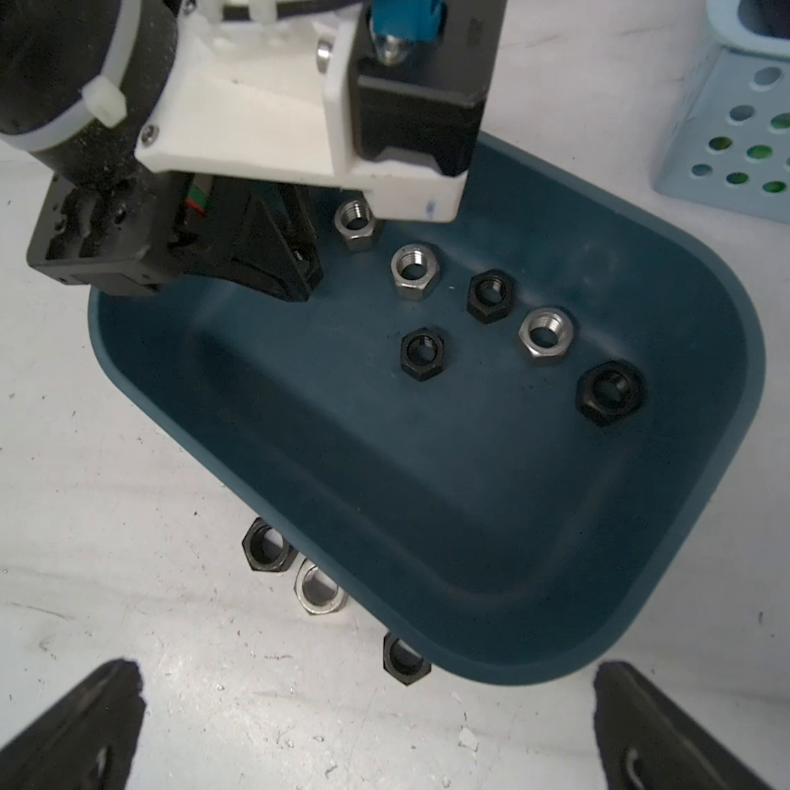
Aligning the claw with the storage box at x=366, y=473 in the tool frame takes 0.3 centimeters to the left and 3.7 centimeters down.
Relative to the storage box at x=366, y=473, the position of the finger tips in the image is lower.
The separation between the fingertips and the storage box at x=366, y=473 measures 13.9 centimeters.
